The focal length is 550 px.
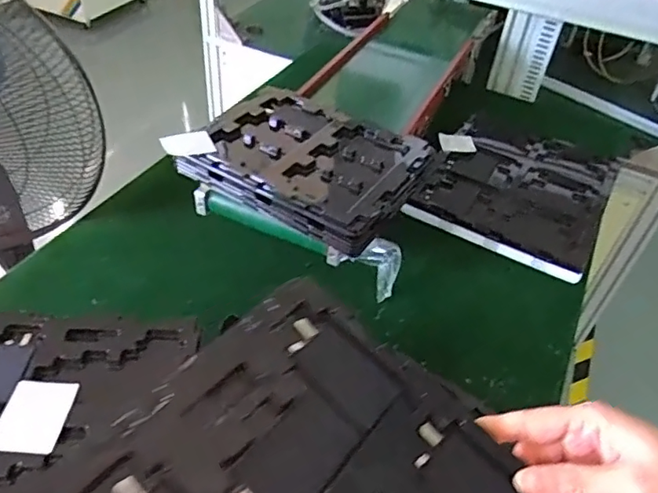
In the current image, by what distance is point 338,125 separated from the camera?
0.795 m

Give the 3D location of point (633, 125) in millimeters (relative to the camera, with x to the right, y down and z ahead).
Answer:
(863, -344, 1572)

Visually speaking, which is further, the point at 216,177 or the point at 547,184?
the point at 547,184

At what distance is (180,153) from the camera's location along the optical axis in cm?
72.1

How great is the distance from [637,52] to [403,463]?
7.189 ft

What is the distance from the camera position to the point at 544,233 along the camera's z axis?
92.8 cm

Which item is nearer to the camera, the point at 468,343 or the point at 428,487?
the point at 428,487

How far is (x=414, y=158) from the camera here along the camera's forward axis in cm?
75.1

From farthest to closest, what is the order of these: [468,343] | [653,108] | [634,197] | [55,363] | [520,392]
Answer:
[653,108] > [634,197] > [468,343] > [520,392] > [55,363]

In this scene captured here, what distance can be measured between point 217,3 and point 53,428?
1.333 m

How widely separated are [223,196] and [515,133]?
0.990 m

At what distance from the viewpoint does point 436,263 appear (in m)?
0.870

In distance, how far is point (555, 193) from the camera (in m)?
1.019

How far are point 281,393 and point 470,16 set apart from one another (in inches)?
57.15

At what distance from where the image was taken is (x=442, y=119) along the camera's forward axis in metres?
1.511

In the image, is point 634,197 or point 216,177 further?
point 634,197

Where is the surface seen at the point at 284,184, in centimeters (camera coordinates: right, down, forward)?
(-5.5, -7.8, 69.0)

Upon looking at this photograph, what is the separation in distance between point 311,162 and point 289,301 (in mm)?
411

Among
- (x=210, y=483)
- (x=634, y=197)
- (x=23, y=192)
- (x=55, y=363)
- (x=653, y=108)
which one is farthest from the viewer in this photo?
(x=653, y=108)

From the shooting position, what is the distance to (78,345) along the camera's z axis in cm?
50.9

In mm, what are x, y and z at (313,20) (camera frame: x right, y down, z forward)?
(-48, -708, 1738)

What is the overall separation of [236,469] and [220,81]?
5.035ft

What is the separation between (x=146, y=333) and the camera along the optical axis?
0.528 metres
